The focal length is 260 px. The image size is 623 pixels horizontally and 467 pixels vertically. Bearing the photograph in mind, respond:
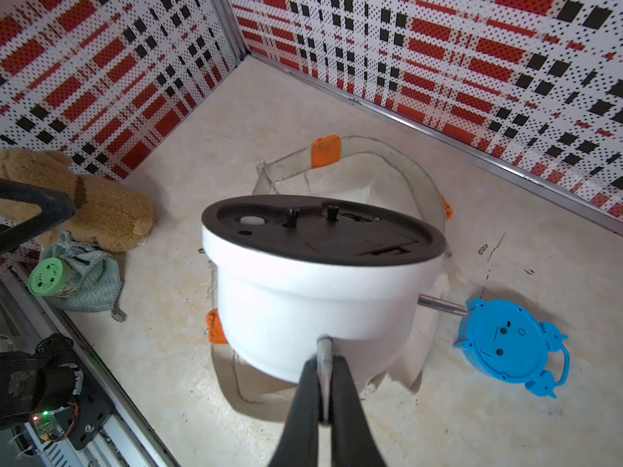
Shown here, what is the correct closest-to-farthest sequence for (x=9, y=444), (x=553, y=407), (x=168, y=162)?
(x=553, y=407)
(x=9, y=444)
(x=168, y=162)

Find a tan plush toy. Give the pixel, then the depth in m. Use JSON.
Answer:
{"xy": [103, 202], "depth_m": 0.494}

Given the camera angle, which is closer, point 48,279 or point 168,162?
point 48,279

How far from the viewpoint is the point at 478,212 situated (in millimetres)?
495

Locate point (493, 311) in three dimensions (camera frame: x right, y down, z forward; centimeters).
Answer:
(27.9, 11.2, 39.6)

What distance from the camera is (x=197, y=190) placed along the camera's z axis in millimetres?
596

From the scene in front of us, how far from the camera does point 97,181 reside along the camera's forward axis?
504 millimetres

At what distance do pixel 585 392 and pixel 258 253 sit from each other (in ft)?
1.813

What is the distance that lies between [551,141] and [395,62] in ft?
1.059

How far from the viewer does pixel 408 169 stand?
1.049 feet

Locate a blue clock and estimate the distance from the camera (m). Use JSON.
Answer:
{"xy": [508, 344], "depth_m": 0.378}

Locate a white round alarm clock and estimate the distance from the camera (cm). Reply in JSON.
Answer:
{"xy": [317, 299], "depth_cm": 9.0}

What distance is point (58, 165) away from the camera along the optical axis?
0.455 metres

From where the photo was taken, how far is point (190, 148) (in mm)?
645

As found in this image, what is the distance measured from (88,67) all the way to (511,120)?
2.721ft

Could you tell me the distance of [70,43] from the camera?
48.7cm

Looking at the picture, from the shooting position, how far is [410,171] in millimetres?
318

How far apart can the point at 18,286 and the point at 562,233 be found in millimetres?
1076

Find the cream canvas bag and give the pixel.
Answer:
(387, 170)

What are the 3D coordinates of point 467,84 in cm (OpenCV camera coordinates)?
(29.1, -25.9, 47.7)

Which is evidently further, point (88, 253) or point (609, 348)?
point (88, 253)
